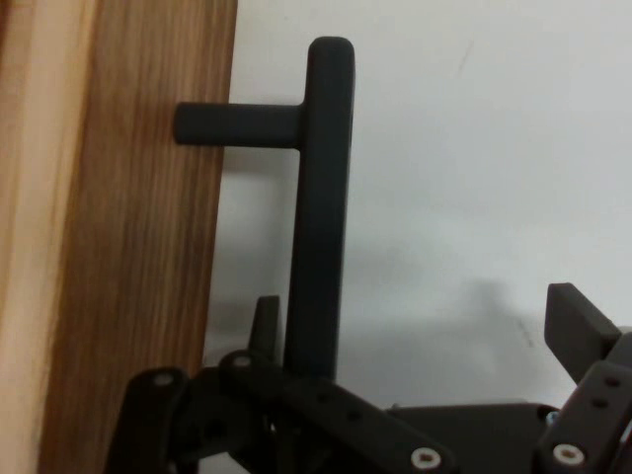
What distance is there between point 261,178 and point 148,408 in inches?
5.71

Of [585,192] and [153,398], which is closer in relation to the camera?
[153,398]

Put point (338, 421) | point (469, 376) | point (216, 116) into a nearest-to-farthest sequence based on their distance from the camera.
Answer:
1. point (338, 421)
2. point (216, 116)
3. point (469, 376)

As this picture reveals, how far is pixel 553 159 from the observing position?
0.760 feet

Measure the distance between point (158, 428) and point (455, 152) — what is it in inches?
6.63

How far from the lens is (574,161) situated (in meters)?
0.230

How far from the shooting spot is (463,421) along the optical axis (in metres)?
0.113

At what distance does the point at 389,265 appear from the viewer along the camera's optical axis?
0.765ft

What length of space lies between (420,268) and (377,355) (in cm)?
3.8

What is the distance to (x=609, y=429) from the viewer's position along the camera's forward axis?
98 millimetres

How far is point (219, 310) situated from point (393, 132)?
10.1 centimetres

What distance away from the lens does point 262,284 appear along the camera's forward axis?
23.9 centimetres

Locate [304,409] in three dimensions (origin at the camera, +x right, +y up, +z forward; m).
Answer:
(-0.002, -0.032, 0.109)

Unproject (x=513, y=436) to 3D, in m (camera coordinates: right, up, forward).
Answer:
(0.035, -0.036, 0.108)

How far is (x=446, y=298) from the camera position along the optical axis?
0.747 feet

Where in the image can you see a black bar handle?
[322, 197]

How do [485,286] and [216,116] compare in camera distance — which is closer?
[216,116]

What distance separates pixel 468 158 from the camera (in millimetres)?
237
